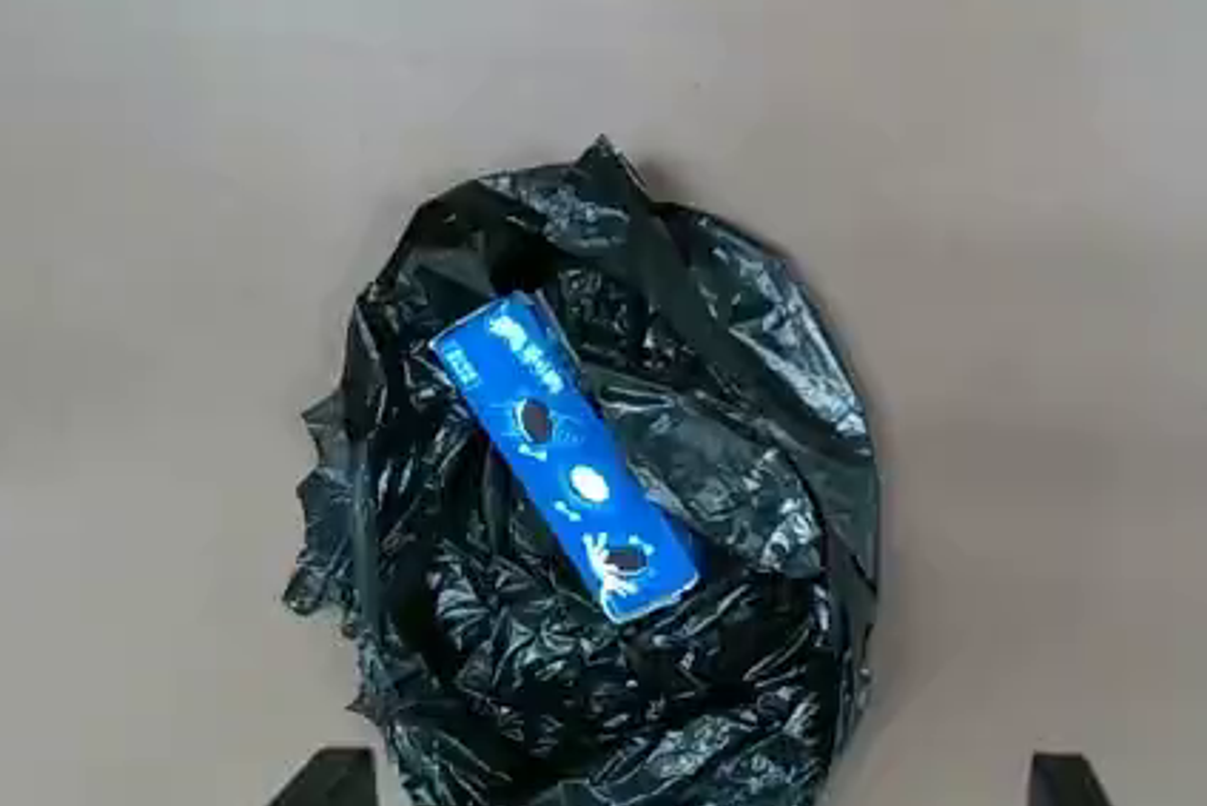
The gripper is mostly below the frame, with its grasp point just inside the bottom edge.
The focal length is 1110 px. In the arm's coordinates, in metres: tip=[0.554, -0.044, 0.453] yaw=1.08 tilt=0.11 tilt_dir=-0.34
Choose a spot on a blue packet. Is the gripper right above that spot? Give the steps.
Blue packet: at (508, 360)
Going straight down, the gripper lands at: (751, 320)
Error right in the image: about -0.119 m
Error up in the image: about -0.016 m
Image right, in the arm's axes = (cos(yaw), sin(yaw)) = (cos(1.08), sin(1.08)) = (0.471, 0.882)
Image up, in the arm's axes = (-sin(yaw), cos(yaw)) = (-0.882, 0.471)
Move = error right * image right + error up * image up = -0.119 * (0.471, 0.882) + (-0.016) * (-0.882, 0.471) = (-0.042, -0.112) m
Target = tip + move = (0.554, -0.044) + (-0.042, -0.112) = (0.512, -0.156) m
Length of the move = sqrt((-0.042)^2 + (-0.112)^2) = 0.120 m
Lined up (within 0.02 m)? 0.120 >= 0.02, so no
